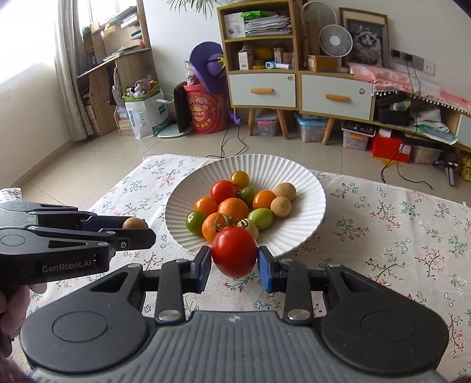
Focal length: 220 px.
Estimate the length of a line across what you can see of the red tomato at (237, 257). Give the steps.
Real size ≈ 3.3 cm
Edge pixels: (223, 229), (246, 274)
Size in the image = √((246 − 223)² + (274 − 229)²) = 51 px
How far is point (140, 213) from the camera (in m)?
0.34
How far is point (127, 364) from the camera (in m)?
0.03
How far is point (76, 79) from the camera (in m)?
1.43
